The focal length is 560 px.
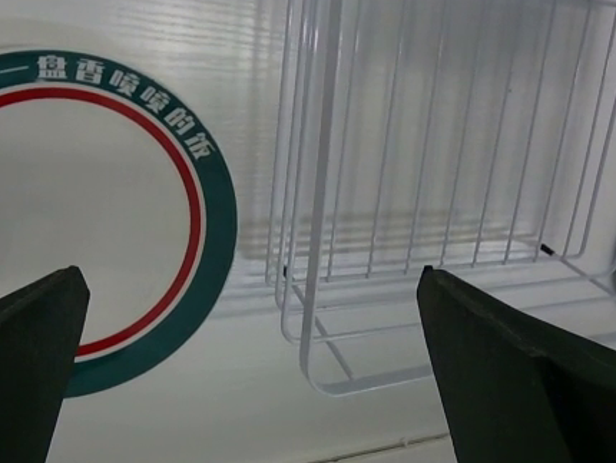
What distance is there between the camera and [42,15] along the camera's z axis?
10.84 inches

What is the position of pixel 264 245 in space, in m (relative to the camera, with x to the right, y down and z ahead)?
(-0.029, 0.009, 0.372)

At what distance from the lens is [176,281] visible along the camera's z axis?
1.124 ft

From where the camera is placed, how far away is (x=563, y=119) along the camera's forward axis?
447 millimetres

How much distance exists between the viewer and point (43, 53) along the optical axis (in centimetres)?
26.3

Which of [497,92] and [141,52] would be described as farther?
[497,92]

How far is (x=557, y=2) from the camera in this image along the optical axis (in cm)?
41.0

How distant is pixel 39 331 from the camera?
116 millimetres

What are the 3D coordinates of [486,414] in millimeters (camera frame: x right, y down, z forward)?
(32, 33, 105)

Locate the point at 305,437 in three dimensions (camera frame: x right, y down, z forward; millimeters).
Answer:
(-2, 158, 437)

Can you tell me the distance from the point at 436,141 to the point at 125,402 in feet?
0.910

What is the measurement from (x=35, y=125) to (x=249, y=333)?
7.57 inches

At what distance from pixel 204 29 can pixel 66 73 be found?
81 millimetres

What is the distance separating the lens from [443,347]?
0.130m

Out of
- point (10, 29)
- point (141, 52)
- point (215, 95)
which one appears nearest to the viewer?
point (10, 29)

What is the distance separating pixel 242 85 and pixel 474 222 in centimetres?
21.7

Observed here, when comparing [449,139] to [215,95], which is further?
[449,139]

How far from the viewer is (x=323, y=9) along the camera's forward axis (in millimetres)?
339

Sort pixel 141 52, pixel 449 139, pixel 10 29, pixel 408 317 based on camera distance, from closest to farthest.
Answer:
pixel 10 29, pixel 141 52, pixel 449 139, pixel 408 317

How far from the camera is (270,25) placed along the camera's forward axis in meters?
0.327

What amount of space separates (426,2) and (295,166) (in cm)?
13.8

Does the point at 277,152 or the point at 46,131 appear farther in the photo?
the point at 277,152

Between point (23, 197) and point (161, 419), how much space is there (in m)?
0.177
